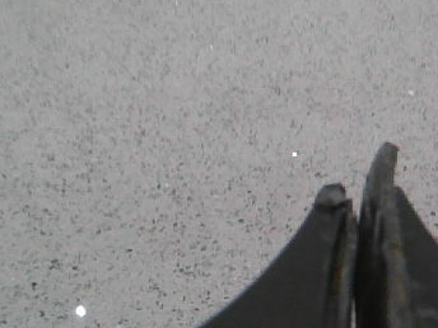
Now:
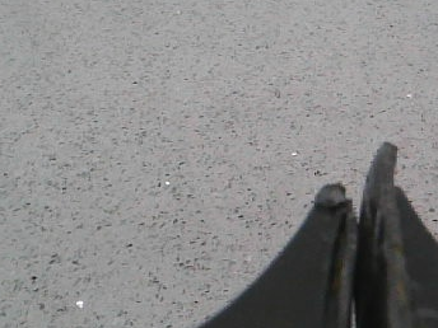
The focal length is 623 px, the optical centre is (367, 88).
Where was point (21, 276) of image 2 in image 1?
[20, 282]
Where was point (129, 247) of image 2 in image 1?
[129, 252]
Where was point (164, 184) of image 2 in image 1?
[164, 186]
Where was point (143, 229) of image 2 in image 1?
[142, 233]
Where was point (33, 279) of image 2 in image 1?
[33, 285]
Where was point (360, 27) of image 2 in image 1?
[362, 18]
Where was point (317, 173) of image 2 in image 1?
[318, 174]
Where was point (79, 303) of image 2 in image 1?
[80, 310]
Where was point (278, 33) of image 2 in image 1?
[278, 25]
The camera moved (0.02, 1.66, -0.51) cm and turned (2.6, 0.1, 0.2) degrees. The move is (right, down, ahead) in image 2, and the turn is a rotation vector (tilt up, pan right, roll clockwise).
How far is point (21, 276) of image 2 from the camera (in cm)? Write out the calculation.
In image 1: (20, 282)
Lens distortion: small
Without the rotation = (20, 282) rotated by (-2.6, -0.1, -0.2) degrees = (14, 315)
Disparity in y = 315 - 276 = 39 px
Pixels from centre = 315 - 88 = 227 px
Depth = (focal length * move down - pixels from centre * move ahead) / disparity = (623 * 1.66 - 227 * (-0.51)) / 39 = (1034.18 - (-115.77)) / 39 = 1149.95 / 39 = 29.5 cm
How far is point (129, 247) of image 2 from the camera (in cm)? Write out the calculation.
In image 1: (129, 252)
Lens distortion: small
Without the rotation = (129, 252) rotated by (-2.6, -0.1, -0.2) degrees = (125, 284)
Disparity in y = 284 - 247 = 37 px
Pixels from centre = 284 - 88 = 196 px
Depth = (focal length * move down - pixels from centre * move ahead) / disparity = (623 * 1.66 - 196 * (-0.51)) / 37 = (1034.18 - (-99.96)) / 37 = 1134.14 / 37 = 30.7 cm
